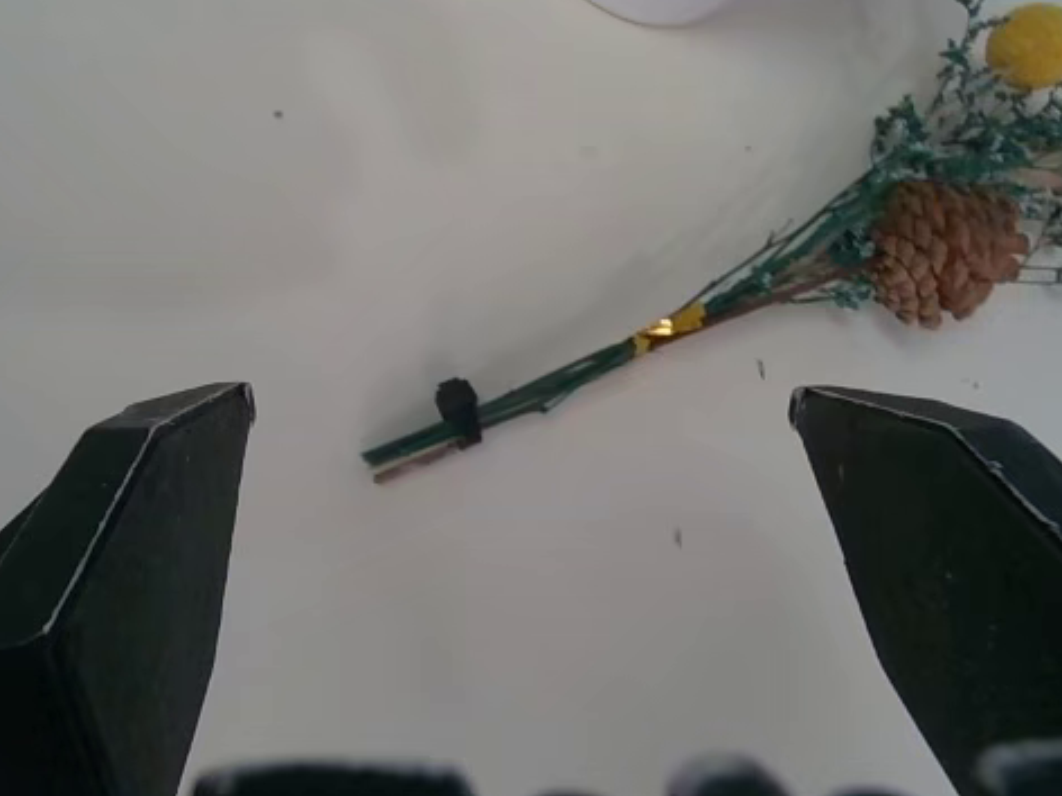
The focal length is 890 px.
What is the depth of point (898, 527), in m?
0.082
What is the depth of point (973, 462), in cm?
7.2
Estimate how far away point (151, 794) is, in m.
0.070
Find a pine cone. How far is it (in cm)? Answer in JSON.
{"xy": [948, 241], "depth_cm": 27.2}
